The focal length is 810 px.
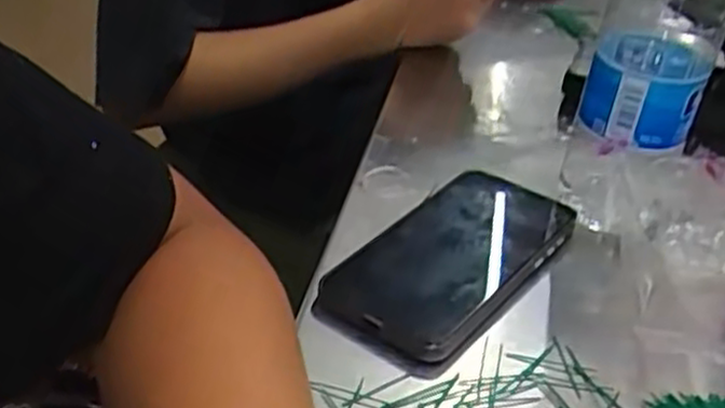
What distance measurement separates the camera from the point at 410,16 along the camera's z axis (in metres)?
0.694

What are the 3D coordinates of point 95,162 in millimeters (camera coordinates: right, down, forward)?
(-110, -17, 330)

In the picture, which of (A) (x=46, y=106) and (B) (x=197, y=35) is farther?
(B) (x=197, y=35)

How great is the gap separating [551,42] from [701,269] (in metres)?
0.419

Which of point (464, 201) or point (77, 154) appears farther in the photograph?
point (464, 201)

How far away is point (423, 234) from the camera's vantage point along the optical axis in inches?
18.10

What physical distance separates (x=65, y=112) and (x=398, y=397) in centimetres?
19.5

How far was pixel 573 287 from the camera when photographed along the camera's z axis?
527 millimetres

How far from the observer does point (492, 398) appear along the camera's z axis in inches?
14.81

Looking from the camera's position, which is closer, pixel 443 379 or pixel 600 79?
pixel 443 379

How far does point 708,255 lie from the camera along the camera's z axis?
377 mm

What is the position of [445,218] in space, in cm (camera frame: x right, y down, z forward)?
(4.8, 0.8, 47.2)

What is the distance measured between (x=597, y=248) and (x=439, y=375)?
0.528 feet

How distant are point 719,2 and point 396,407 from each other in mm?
275

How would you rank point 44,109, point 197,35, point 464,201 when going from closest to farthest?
point 44,109 < point 464,201 < point 197,35

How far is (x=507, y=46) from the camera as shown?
2.398ft

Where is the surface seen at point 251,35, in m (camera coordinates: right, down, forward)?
(-0.095, -0.144, 0.692)

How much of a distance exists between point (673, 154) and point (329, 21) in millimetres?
329

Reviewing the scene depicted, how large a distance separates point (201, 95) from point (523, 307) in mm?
448

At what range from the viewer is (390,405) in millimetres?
369

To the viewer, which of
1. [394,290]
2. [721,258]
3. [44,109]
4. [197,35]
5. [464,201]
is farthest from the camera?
[197,35]

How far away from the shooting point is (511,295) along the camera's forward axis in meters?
0.434

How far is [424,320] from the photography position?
15.96 inches
